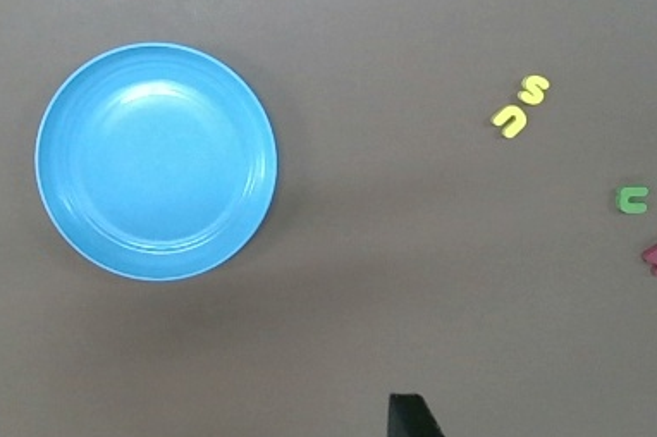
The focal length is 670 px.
Tell me if the blue plate would slide into a 9 cm opening without touching the sides.
(A) No (B) Yes
=> (A) No
the depth at the blue plate?
(A) 88 cm (B) 56 cm
=> (B) 56 cm
